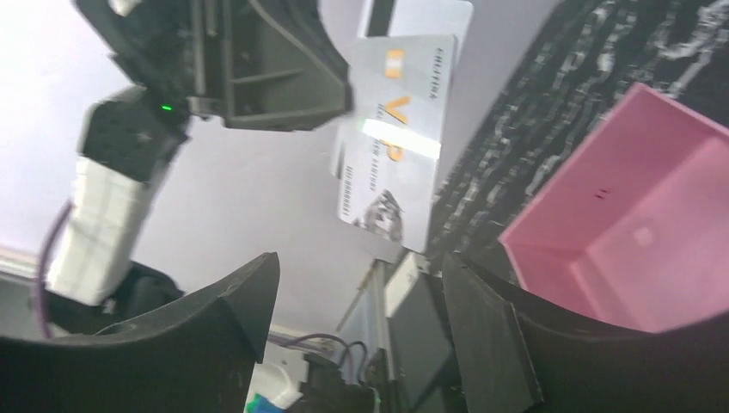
Operator: Checking alignment with the card at 401,72: does the arm go left or right?
Robot: Right.
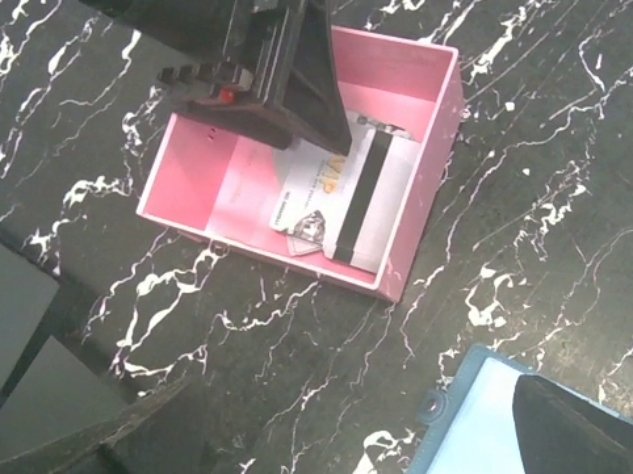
Operator: Checking alignment with the pink holder at 209,196: does the arm go left or right?
Robot: Left.
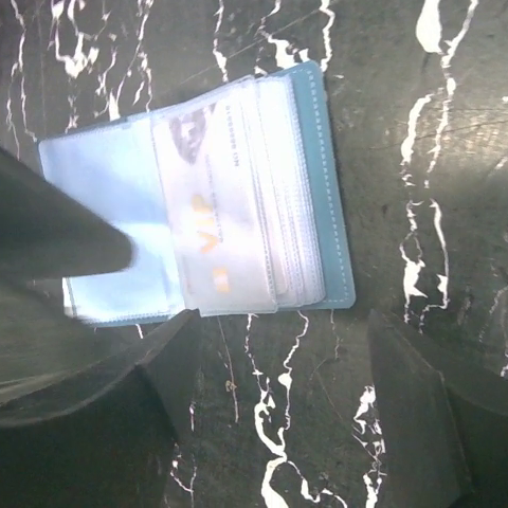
Operator: Checking alignment with the blue case at 100,164: does the arm go left or right?
Robot: Left.
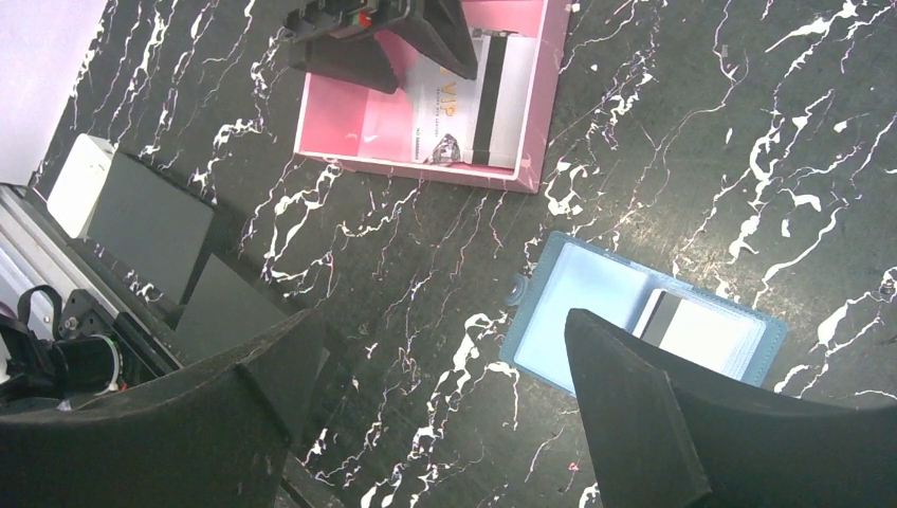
Operator: Checking alignment with the blue case at 589,279: does the arm go left or right?
Robot: Right.
